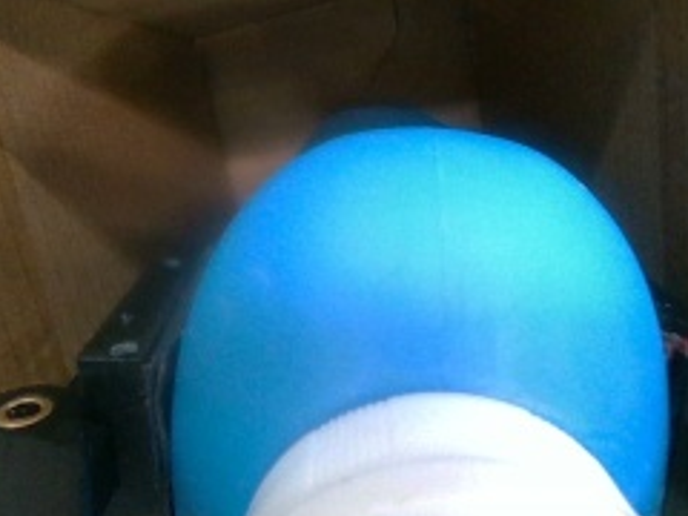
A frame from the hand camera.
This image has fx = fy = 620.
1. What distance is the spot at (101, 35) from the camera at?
Roughly 5.3 inches from the viewpoint.
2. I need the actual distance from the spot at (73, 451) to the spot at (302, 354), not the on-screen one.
That's roughly 1.0 inches.
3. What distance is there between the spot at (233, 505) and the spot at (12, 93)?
About 2.9 inches apart.
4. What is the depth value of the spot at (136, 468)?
Approximately 2.8 inches.
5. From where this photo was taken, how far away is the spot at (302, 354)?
I'd estimate 2.6 inches.
